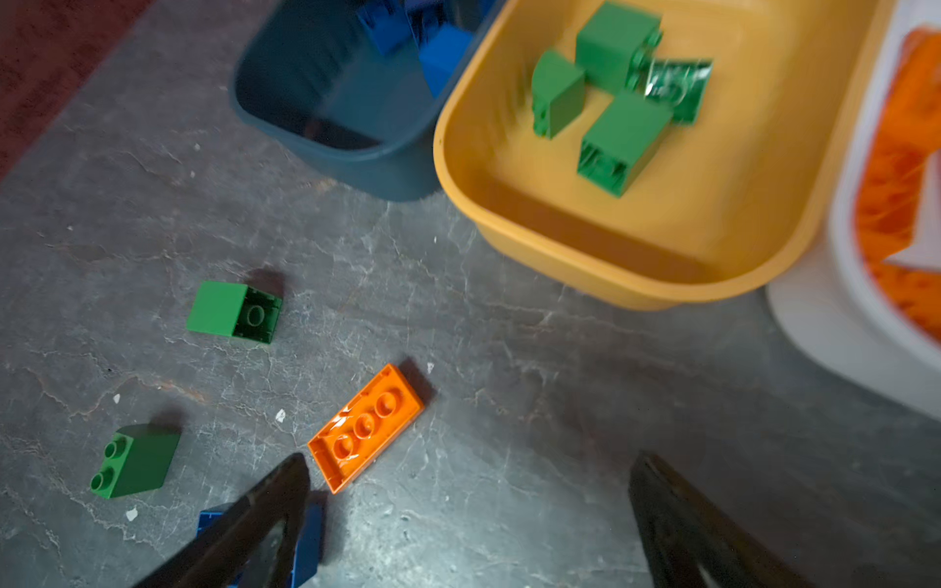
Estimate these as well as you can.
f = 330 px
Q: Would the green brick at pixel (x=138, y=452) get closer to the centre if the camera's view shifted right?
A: no
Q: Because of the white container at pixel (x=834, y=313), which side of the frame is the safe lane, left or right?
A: left
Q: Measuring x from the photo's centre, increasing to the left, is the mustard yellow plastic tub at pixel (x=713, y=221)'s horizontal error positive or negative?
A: negative
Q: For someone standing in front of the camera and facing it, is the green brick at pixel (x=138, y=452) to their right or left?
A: right
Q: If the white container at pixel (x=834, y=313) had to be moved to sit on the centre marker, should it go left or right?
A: left
